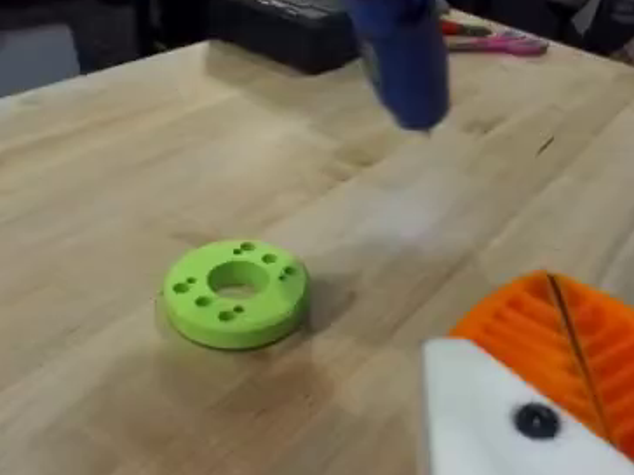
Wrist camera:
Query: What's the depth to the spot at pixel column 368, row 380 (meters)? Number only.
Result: 0.370
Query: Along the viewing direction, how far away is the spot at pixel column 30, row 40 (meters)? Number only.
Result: 1.552
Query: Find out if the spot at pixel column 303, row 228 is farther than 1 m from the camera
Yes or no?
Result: no
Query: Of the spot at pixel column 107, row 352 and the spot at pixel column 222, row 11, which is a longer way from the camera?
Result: spot at pixel column 222, row 11
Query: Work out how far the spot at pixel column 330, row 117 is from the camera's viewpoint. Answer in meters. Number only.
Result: 0.657
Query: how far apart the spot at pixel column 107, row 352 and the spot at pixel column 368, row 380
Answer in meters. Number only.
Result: 0.152
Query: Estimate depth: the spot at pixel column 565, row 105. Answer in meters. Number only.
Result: 0.732
